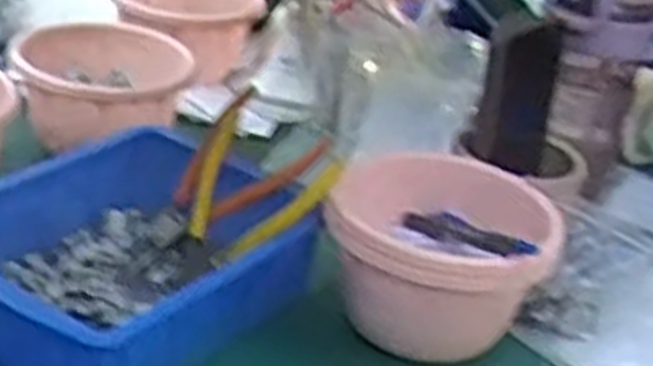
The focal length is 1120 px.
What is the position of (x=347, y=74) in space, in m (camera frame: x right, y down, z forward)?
(0.020, -0.104, 1.080)

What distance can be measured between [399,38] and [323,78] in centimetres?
8.3

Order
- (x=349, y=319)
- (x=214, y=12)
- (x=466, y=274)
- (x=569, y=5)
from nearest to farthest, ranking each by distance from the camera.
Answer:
(x=466, y=274)
(x=349, y=319)
(x=569, y=5)
(x=214, y=12)

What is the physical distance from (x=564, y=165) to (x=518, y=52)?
0.335 feet

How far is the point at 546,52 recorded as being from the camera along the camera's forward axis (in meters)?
0.882

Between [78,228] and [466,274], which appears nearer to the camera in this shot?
[466,274]

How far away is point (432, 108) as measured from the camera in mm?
1038

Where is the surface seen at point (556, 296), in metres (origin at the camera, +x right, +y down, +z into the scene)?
(0.164, 0.082, 0.818)

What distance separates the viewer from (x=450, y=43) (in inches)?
42.33

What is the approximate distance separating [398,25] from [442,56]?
2.57 inches

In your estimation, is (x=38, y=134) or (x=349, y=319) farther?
(x=38, y=134)

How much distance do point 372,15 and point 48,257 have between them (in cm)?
45.7

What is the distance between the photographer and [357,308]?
2.481 feet

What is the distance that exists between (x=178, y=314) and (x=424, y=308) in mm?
161

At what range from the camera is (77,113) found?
2.935 feet

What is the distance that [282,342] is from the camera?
74.1cm

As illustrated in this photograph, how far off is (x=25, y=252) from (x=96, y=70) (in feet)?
0.812

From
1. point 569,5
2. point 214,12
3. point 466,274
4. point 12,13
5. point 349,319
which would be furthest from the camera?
point 214,12

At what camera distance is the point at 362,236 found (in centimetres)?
71.5

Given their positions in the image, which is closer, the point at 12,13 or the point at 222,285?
the point at 222,285

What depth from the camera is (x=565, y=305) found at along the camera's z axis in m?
0.819

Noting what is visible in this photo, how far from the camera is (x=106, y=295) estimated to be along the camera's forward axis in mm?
755

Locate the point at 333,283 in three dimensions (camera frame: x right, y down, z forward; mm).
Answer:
(5, 70, 783)
